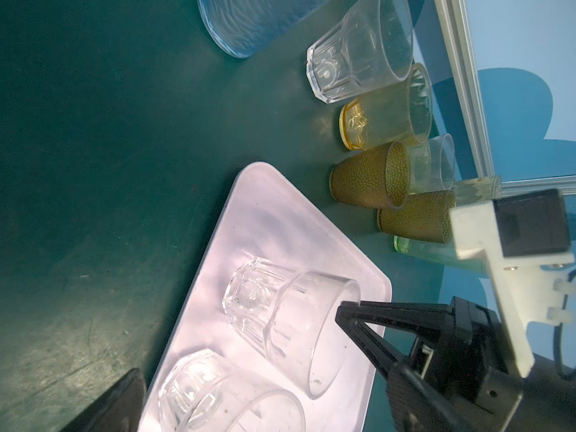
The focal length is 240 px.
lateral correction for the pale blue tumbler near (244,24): Left
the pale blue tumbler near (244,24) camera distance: 0.181 m
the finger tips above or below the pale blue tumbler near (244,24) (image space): Below
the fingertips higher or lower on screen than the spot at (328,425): Higher
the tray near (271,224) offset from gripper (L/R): Right: 0.009 m
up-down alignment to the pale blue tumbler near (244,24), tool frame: Up: 0.139 m
